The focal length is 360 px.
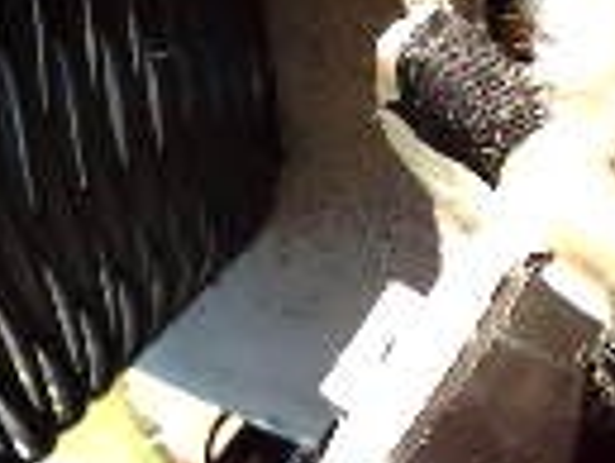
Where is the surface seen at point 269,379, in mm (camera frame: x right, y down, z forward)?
(-19, 75, 175)

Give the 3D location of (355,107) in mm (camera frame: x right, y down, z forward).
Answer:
(13, -35, 102)

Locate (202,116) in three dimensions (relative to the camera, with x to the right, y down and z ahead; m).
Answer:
(-0.022, -0.025, 0.077)

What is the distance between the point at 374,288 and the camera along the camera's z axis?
0.408ft

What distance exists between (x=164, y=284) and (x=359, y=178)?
0.216 ft

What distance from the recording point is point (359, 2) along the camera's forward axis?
8.9 cm

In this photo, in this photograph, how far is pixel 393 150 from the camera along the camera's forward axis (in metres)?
0.10

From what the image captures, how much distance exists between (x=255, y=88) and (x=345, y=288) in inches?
2.87

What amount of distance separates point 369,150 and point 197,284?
0.198 feet

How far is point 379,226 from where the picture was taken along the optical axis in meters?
0.11

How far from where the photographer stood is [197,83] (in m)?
0.07

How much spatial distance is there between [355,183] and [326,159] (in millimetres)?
11

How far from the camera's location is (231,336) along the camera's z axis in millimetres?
173

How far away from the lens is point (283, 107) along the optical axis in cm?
10.9

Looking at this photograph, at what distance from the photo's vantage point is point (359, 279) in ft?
0.41

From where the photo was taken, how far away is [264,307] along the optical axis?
0.501 feet
